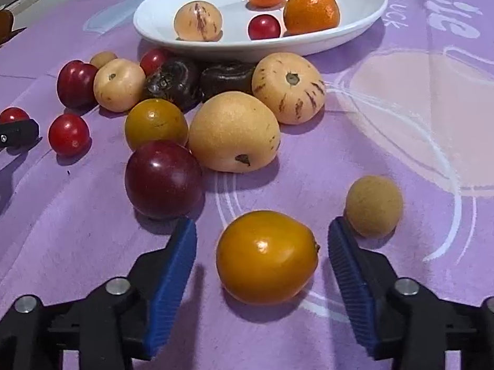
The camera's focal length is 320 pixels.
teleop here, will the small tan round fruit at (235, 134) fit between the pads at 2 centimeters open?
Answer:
no
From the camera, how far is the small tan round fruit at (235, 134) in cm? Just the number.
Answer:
16
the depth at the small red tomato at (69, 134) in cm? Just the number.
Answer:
19
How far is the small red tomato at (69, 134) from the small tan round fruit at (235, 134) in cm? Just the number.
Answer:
13
